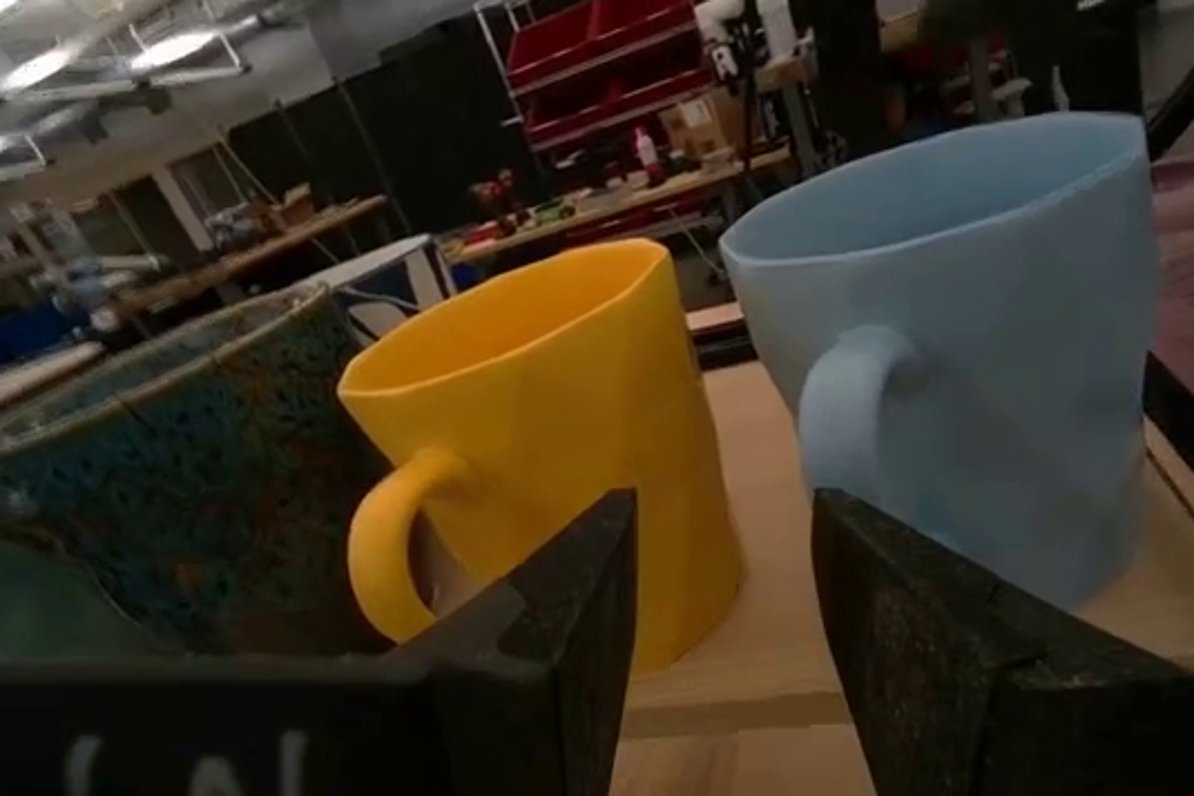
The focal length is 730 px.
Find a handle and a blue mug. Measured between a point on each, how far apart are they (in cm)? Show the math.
Handle: pixel (431, 476), depth ≈ 15.7 cm
Blue mug: pixel (942, 270), depth ≈ 12.7 cm
Difference in the image plane ≈ 10.7 cm
Depth difference = 15.7 − 12.7 = 3.0 cm
Straight-line distance = √(difference in the image plane² + depth difference²) = √(10.7² + 3.0²) = 11.1 cm
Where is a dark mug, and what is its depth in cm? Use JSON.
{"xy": [188, 464], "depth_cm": 18.6}
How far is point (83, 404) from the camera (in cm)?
22.4
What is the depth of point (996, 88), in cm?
280.1
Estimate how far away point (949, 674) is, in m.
0.066
